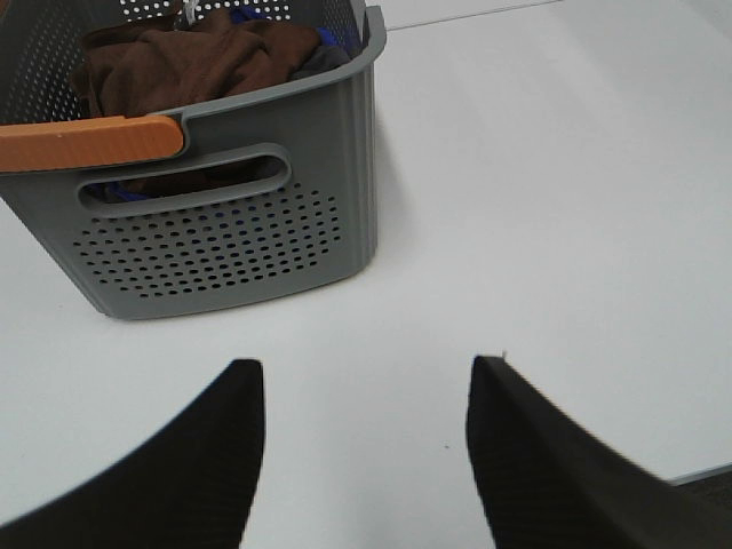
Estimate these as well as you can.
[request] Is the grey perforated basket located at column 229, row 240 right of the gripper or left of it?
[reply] Left, judging by the image.
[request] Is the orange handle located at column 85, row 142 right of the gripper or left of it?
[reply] Left, judging by the image.
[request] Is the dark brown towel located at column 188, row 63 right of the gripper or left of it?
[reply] Left, judging by the image.
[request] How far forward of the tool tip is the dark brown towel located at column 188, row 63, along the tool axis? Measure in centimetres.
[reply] The dark brown towel located at column 188, row 63 is 34.2 centimetres ahead.
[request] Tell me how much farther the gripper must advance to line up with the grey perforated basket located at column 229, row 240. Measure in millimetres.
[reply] It's 255 millimetres.
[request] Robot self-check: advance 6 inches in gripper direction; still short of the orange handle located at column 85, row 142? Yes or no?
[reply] yes
